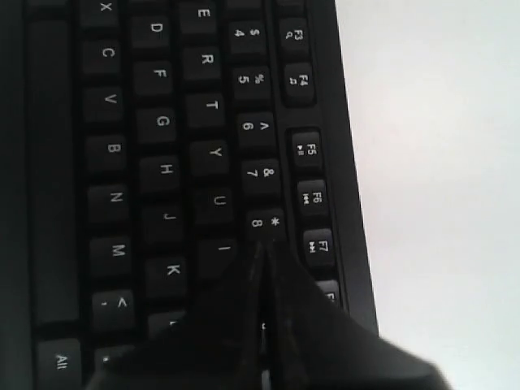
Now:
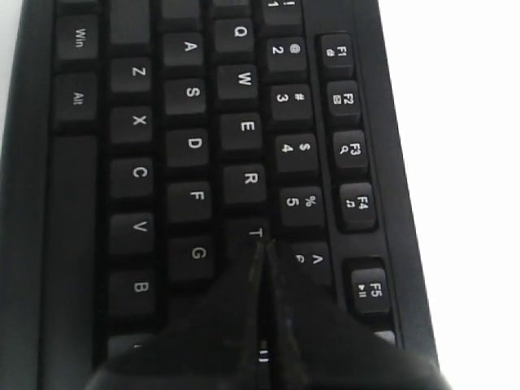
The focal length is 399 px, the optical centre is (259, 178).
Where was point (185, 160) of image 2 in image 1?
[149, 41]
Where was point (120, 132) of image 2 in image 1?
[89, 15]
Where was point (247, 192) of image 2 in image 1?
[204, 70]
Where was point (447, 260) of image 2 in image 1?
[377, 137]
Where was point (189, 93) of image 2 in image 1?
out of view
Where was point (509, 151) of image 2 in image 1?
[434, 46]
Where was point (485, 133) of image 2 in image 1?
[415, 30]
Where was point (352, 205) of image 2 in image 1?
[294, 81]
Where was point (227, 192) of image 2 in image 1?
[187, 69]
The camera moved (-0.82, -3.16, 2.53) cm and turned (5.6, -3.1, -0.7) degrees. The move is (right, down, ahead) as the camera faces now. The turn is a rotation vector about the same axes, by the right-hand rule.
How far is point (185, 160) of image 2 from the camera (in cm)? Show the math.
In image 1: (149, 41)
Lens distortion: small
Corrected for the turn = (149, 41) rotated by (-5.6, 3.1, 0.7) degrees = (176, 84)
Disparity in y = 84 - 160 = -76 px
Pixels from centre = 84 - 178 = -94 px
Depth = (focal length * move down - pixels from centre * move ahead) / disparity = (399 * (-3.16) - (-94) * 2.53) / (-76) = (-1260.84 - (-237.82)) / (-76) = -1023.02 / (-76) = 13.5 cm
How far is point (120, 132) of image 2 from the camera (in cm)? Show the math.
In image 1: (89, 15)
Lens distortion: small
Corrected for the turn = (89, 15) rotated by (-5.6, 3.1, 0.7) degrees = (121, 60)
Disparity in y = 60 - 132 = -72 px
Pixels from centre = 60 - 178 = -118 px
Depth = (focal length * move down - pixels from centre * move ahead) / disparity = (399 * (-3.16) - (-118) * 2.53) / (-72) = (-1260.84 - (-298.54)) / (-72) = -962.3 / (-72) = 13.4 cm
